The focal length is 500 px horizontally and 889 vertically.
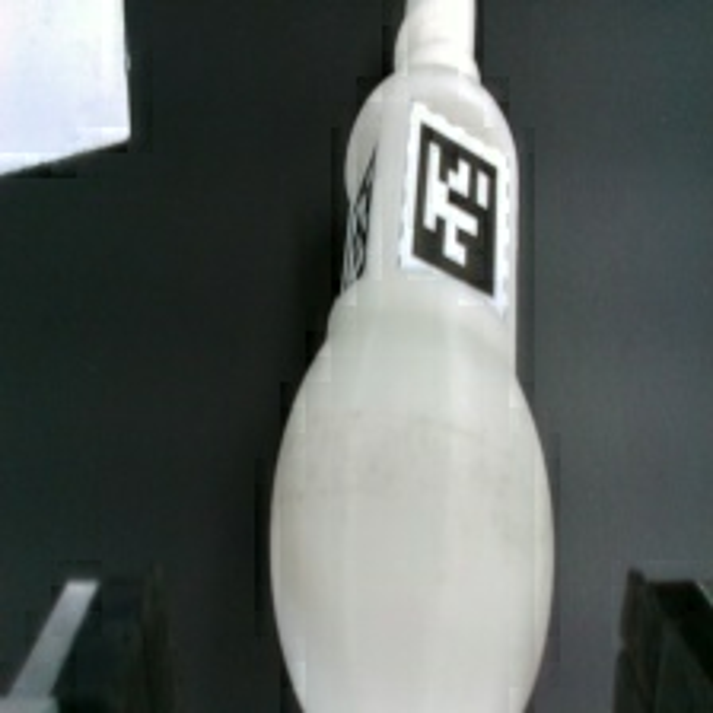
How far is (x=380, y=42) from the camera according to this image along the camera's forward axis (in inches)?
6.65

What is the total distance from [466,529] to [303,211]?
0.090 m

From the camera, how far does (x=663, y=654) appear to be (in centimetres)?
7.2

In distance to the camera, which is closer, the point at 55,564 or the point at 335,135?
the point at 55,564

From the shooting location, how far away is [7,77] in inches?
6.20

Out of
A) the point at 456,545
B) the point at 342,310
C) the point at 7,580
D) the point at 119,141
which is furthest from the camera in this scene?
the point at 119,141

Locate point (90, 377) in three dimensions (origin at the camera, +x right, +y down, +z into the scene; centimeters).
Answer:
(-7.7, 0.4, 14.4)

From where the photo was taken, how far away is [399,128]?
0.388 ft

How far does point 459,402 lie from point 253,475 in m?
0.072

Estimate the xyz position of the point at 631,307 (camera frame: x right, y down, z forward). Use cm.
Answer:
(8.5, -0.8, 15.9)

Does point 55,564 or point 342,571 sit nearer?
point 342,571

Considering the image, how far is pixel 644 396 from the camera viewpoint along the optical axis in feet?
0.507

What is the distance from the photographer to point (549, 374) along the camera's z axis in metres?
0.154

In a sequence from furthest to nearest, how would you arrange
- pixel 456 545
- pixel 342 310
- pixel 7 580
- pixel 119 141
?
pixel 119 141 > pixel 7 580 > pixel 342 310 > pixel 456 545

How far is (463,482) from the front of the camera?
87 millimetres

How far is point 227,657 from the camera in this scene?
5.29 inches

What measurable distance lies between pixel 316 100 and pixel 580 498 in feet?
0.351

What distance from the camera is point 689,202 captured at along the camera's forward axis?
167 mm

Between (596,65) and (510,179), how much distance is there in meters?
0.074

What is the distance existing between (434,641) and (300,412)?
0.036 meters

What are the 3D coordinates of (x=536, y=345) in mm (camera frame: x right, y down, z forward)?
(54, -1, 155)

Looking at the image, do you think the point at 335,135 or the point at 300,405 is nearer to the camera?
the point at 300,405

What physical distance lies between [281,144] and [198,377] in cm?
4.9
